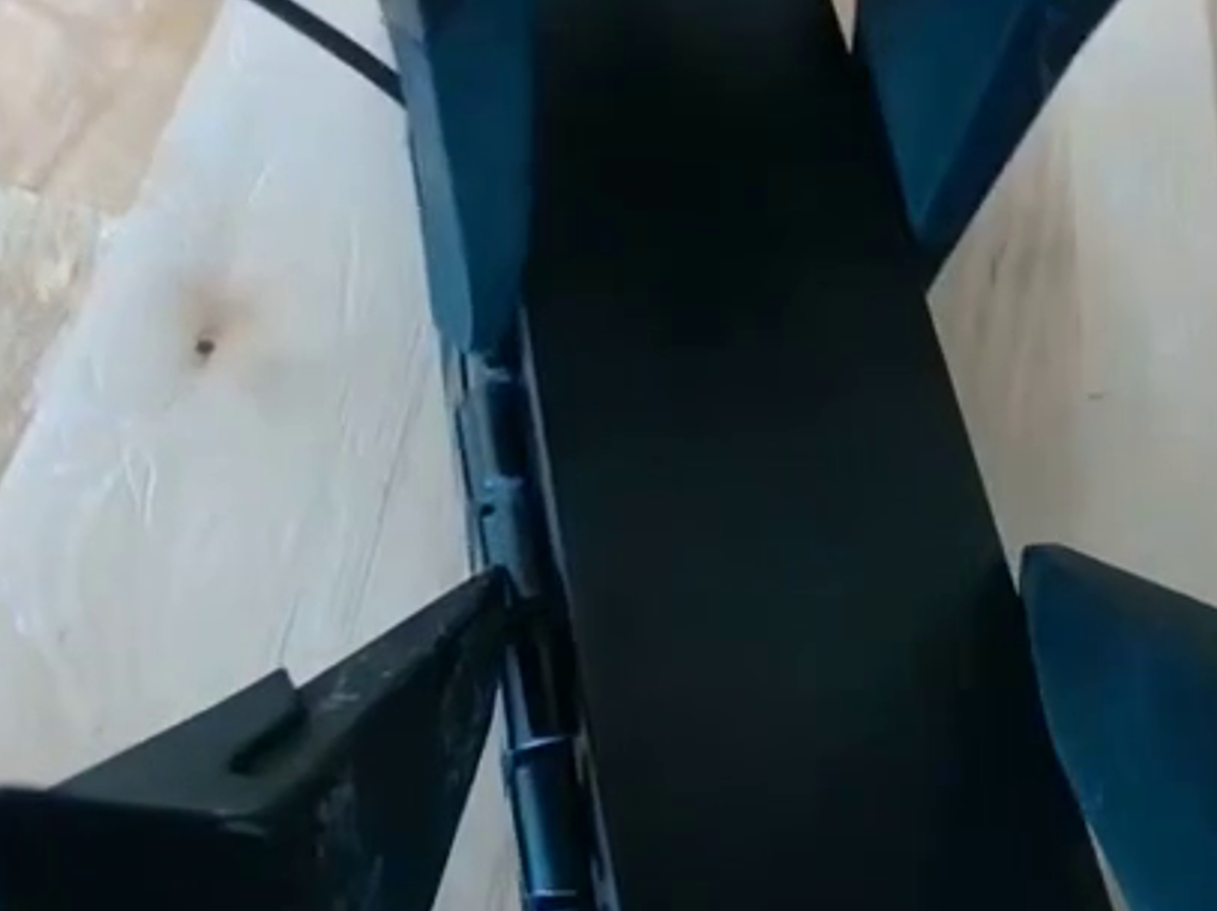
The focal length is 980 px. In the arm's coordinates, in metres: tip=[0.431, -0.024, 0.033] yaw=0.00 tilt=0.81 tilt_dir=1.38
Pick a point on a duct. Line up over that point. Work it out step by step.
Duct: at (732, 477)
Going straight down, the gripper lands at: (767, 591)
Error right in the image ≈ -0.007 m
Error up in the image ≈ 0.008 m
Image right, in the arm's axes = (cos(yaw), sin(yaw)) = (cos(0.00), sin(0.00)) = (1.000, 0.000)
Image up, in the arm's axes = (-sin(yaw), cos(yaw)) = (0.000, 1.000)
Move = error right × image right + error up × image up = -0.007 × (1.000, 0.000) + 0.008 × (0.000, 1.000) = (-0.007, 0.008) m
Goal = tip + move = (0.431, -0.024) + (-0.007, 0.008) = (0.424, -0.016) m
Distance to move = √((-0.007)² + 0.008²) = 0.011 m
Lined up before the move (within 0.02 m)? 0.011 < 0.02, so yes
